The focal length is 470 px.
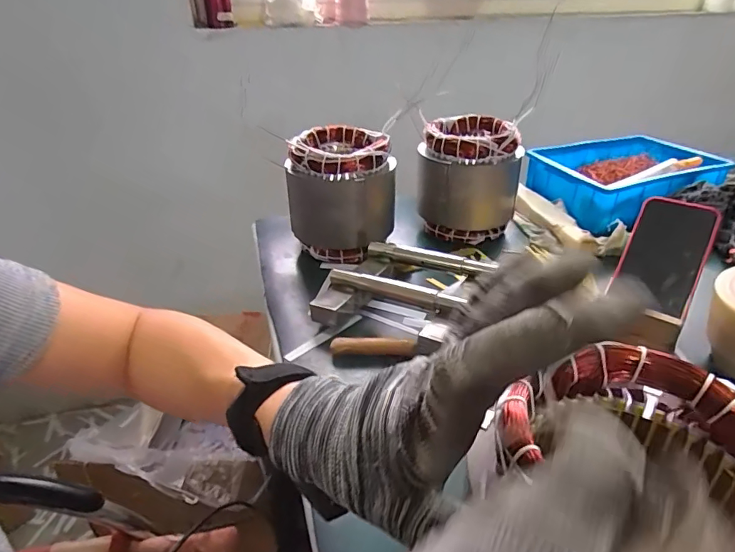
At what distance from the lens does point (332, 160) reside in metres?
0.60

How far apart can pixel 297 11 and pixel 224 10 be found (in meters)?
0.15

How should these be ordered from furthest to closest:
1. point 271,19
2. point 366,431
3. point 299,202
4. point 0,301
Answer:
point 271,19 > point 299,202 > point 0,301 > point 366,431

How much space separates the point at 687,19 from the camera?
1218 mm

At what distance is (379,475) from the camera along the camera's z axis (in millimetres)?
205

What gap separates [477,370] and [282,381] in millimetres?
143

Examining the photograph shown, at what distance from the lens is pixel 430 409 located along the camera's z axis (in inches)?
7.14

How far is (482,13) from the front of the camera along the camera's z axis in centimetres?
119.5

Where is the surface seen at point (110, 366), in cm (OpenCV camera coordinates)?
(-19.1, 6.7, 35.0)

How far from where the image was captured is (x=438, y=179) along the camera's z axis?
70.0 centimetres

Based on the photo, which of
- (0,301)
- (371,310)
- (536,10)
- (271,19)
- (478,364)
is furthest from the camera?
(536,10)

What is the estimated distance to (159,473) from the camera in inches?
27.87

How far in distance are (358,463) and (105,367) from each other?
23.6 centimetres

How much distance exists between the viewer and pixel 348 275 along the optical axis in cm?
56.3

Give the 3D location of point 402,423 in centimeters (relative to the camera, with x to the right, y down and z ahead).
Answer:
(1.5, 6.1, 19.5)

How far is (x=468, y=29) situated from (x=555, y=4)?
0.33m

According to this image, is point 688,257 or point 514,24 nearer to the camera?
point 688,257

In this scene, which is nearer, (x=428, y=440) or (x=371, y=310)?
(x=428, y=440)

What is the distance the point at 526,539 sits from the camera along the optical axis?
115mm

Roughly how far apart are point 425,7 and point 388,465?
3.984 ft

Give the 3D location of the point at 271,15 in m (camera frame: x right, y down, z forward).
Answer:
(-0.210, -0.571, 1.032)

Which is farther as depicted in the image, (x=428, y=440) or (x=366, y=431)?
(x=366, y=431)

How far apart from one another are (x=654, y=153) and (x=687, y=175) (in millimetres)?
127
